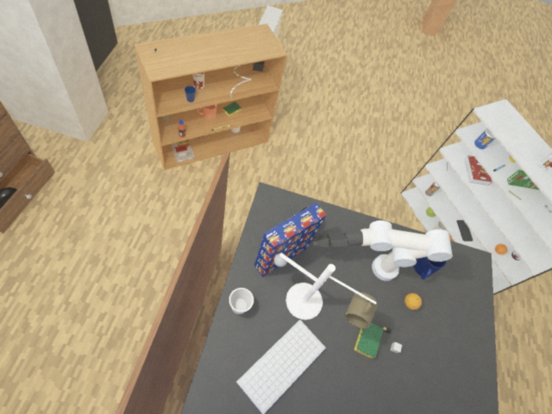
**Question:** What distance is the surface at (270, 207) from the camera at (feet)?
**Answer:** 5.2 ft

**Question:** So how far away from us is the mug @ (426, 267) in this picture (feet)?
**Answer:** 4.9 ft

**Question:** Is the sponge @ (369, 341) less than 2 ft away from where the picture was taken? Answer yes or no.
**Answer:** no

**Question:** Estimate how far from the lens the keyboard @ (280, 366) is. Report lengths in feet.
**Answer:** 4.2 ft

